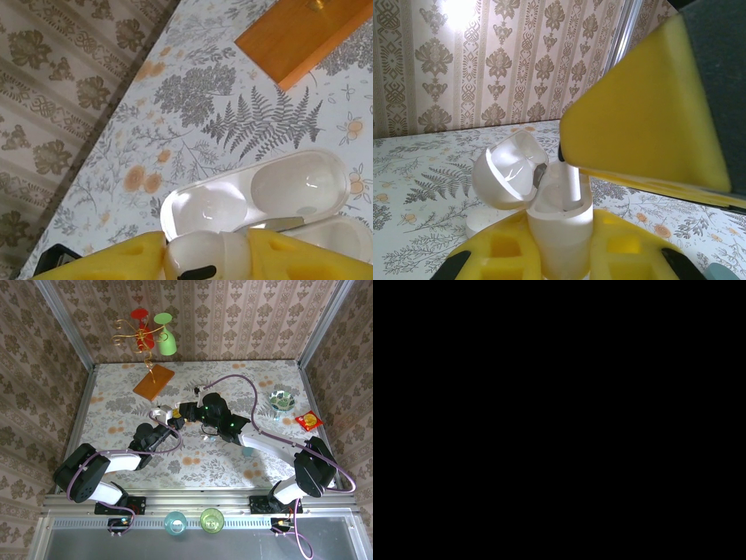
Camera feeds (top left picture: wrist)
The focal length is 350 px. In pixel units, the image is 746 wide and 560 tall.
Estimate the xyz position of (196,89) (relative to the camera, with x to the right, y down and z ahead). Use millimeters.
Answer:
(16, -75, 502)

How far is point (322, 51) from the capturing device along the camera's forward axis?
37.6 centimetres

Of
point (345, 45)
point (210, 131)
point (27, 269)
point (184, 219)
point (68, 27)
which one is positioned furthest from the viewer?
point (68, 27)

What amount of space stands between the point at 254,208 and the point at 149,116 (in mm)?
450

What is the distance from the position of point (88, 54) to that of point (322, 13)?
1.420ft

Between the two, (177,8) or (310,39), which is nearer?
(310,39)

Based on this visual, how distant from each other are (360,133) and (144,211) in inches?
10.73

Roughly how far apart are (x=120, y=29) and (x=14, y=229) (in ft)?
1.369

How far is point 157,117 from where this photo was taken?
0.531 m

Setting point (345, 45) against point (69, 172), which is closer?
point (345, 45)

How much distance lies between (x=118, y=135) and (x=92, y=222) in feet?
0.469

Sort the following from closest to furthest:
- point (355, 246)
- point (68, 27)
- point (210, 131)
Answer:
point (355, 246)
point (210, 131)
point (68, 27)

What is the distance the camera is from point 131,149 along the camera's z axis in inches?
21.00

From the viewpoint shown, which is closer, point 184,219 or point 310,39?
point 184,219

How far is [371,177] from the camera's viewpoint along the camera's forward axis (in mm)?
292

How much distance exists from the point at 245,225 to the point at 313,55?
0.321 meters

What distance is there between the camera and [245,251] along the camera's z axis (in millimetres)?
85

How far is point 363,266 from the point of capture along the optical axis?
69 millimetres

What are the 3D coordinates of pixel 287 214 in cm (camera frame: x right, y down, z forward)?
(3.0, 2.2, 10.4)

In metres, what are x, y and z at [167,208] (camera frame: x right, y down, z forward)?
(-0.006, 0.022, 0.113)

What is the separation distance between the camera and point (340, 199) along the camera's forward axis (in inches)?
3.90

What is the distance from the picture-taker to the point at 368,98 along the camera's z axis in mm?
326

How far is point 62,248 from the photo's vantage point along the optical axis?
168 mm
